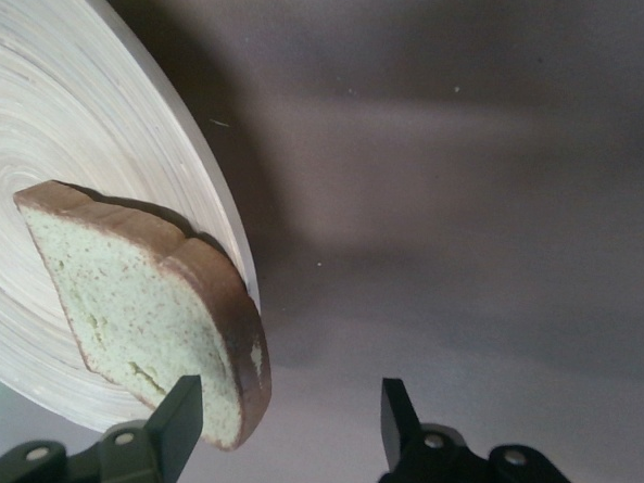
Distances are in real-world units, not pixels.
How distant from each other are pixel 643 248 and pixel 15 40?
0.26 meters

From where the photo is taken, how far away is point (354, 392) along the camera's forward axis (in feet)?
0.79

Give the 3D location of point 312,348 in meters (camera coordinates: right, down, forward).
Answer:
(-0.005, 0.060, 0.233)

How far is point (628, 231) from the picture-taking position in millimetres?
148

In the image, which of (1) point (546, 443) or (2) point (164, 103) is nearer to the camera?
(2) point (164, 103)

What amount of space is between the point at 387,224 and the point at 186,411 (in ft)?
0.34

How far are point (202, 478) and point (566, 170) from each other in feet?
1.21

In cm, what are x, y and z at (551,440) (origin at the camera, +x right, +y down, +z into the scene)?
(11.5, 10.0, 20.8)

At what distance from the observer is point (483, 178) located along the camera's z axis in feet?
0.51

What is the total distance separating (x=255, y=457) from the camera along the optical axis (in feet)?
1.03

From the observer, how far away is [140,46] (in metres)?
0.14

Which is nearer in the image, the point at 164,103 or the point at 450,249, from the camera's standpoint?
the point at 164,103

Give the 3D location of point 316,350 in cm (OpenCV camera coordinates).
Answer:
(-0.3, 6.0, 23.3)

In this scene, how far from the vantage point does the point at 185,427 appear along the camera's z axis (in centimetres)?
13.7

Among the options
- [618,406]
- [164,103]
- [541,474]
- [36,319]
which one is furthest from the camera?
[36,319]

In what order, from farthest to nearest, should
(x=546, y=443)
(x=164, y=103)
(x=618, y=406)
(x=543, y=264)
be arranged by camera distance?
(x=546, y=443)
(x=618, y=406)
(x=543, y=264)
(x=164, y=103)

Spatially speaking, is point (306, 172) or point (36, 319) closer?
point (306, 172)

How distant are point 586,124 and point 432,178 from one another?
0.174 ft

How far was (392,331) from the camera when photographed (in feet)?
0.68

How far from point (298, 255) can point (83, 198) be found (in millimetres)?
103

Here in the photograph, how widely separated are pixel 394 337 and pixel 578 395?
0.282 ft

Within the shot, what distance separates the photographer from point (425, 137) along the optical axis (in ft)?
0.51

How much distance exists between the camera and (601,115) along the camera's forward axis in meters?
0.13
